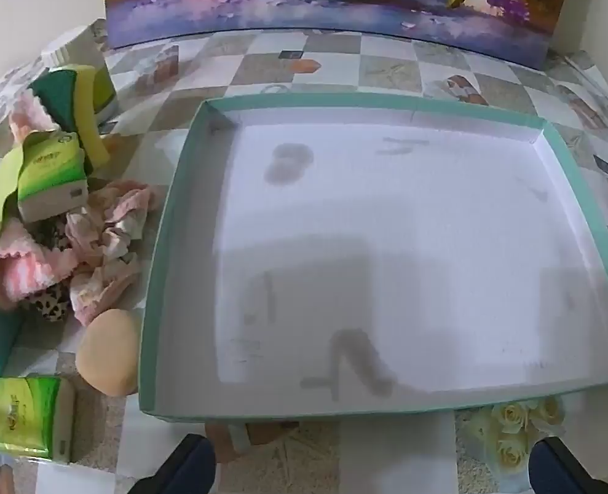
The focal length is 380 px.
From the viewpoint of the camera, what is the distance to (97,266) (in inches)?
8.17

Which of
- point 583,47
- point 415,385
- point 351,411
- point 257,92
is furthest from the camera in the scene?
point 583,47

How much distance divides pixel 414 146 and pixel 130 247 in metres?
0.222

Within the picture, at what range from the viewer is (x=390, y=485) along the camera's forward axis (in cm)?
15.4

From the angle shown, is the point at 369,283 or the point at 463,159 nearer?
the point at 369,283

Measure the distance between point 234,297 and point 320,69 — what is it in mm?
259

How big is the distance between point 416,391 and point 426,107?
0.221 metres

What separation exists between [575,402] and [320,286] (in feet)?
0.571

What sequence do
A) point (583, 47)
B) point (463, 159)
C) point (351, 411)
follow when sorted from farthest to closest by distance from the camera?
point (583, 47) > point (463, 159) > point (351, 411)

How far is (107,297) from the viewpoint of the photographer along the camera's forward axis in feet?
0.669

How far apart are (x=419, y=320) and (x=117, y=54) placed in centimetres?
51.6

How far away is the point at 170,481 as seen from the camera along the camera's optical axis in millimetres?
74

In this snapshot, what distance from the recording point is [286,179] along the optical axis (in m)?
0.266

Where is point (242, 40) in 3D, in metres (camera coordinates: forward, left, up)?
(0.411, 0.083, 0.256)

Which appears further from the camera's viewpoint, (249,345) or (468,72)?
(468,72)

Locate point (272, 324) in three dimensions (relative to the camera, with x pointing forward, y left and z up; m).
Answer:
(0.206, 0.018, -0.042)

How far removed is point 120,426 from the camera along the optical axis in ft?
0.582

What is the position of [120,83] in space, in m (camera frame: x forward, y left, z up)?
(0.382, 0.220, 0.202)

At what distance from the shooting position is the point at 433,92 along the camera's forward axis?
0.334m

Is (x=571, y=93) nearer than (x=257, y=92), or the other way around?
(x=257, y=92)

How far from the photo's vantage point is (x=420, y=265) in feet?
0.732

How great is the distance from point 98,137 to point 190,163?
9.4 centimetres

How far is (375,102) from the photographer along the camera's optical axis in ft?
0.934
